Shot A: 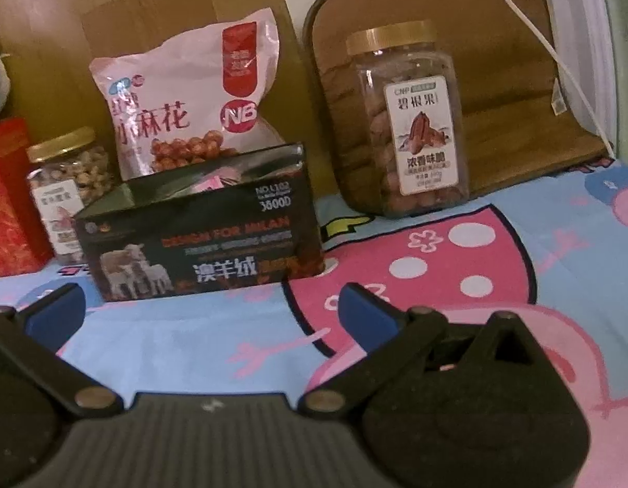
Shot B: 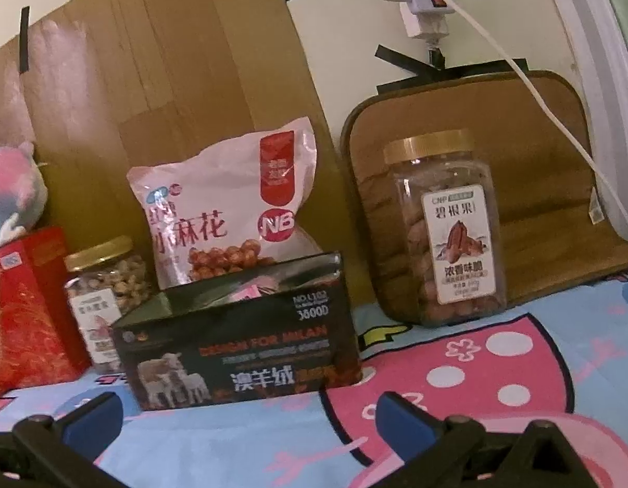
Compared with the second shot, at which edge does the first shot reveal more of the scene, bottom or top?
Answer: Bottom.
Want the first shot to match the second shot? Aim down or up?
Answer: Up.
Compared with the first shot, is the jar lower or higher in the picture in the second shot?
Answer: Lower.
